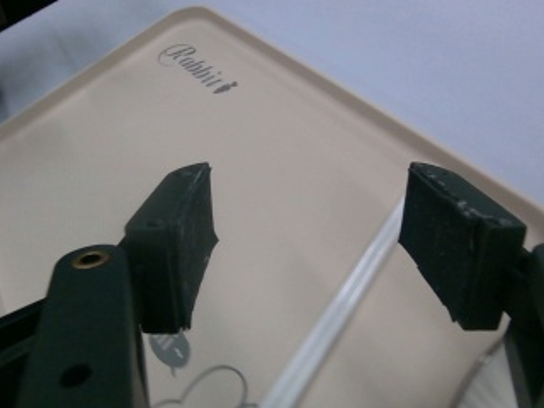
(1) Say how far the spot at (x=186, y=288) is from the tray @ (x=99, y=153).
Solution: 26 centimeters
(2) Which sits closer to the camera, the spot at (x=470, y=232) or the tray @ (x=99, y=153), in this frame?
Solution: the spot at (x=470, y=232)
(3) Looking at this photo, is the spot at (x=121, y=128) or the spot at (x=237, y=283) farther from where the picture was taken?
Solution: the spot at (x=121, y=128)
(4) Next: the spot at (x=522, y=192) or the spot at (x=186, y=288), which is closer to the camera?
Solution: the spot at (x=186, y=288)
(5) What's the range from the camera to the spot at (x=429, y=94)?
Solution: 24 centimeters
